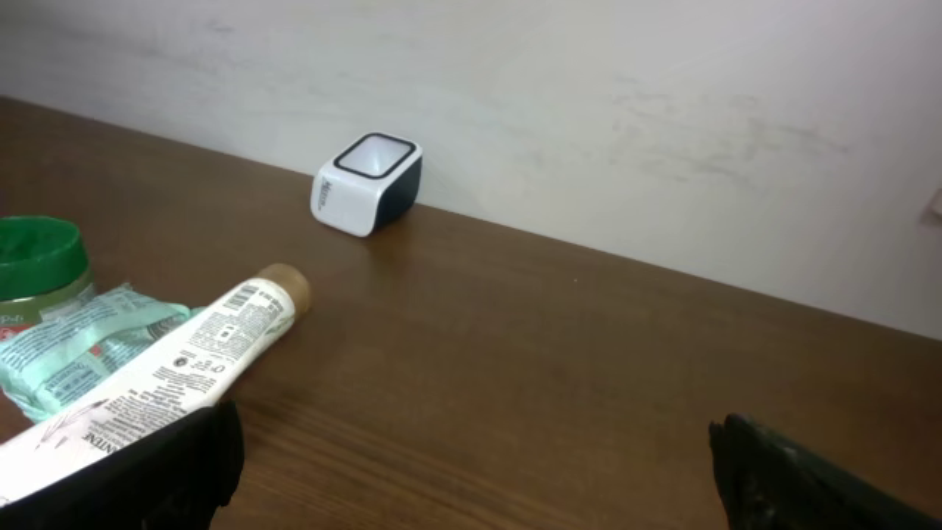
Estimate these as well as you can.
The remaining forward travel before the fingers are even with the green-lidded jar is 17.4 cm.
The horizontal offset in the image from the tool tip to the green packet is 23.1 cm left.
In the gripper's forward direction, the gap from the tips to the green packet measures 14.8 cm.
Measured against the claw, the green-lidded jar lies left.
